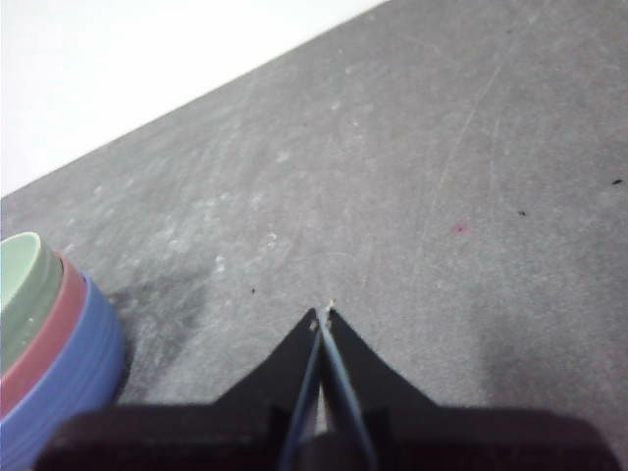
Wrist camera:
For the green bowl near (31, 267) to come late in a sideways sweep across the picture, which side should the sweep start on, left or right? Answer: right
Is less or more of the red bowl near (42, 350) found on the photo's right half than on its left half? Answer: less
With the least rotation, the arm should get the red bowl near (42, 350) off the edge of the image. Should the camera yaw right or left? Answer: right
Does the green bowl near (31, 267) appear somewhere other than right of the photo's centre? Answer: yes
